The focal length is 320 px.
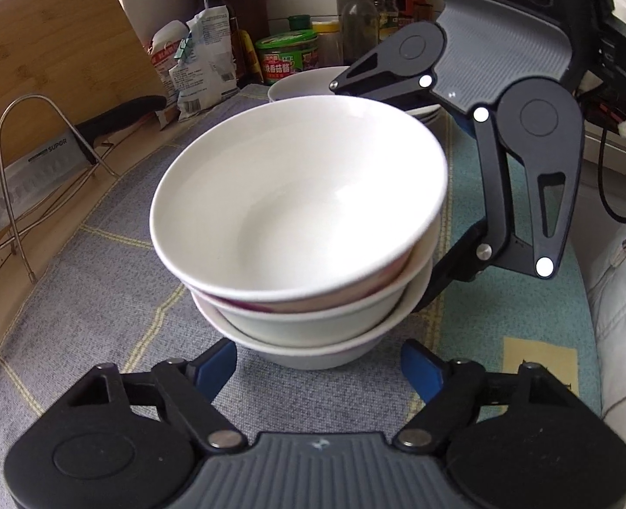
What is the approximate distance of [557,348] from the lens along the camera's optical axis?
146 millimetres

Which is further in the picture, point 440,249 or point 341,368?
point 440,249

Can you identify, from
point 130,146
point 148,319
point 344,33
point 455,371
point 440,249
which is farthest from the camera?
point 344,33

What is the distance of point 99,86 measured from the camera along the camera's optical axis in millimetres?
275

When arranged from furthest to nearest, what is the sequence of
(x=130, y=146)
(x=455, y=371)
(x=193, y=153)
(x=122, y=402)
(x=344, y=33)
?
(x=344, y=33) → (x=130, y=146) → (x=193, y=153) → (x=455, y=371) → (x=122, y=402)

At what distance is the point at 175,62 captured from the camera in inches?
16.26

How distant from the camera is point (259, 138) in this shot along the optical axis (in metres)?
0.154

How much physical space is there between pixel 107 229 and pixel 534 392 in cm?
32.6

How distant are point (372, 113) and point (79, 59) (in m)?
0.348

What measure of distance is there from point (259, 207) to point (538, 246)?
0.129m

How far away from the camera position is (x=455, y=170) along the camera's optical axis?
10.68 inches

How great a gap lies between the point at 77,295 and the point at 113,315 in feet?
0.168

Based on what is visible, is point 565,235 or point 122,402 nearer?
point 122,402

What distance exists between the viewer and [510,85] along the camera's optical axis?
0.116m

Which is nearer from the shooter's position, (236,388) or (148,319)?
(236,388)

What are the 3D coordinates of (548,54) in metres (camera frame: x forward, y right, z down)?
(0.098, 0.107, -0.094)

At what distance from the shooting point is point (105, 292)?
20.6 cm

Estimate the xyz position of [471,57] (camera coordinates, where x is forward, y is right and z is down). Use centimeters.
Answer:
(12.9, 8.0, -10.2)

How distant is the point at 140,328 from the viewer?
18.4 cm

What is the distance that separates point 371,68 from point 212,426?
0.682 ft

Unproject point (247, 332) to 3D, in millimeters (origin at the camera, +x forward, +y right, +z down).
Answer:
(112, -23, 27)

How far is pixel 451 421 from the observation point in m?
0.066
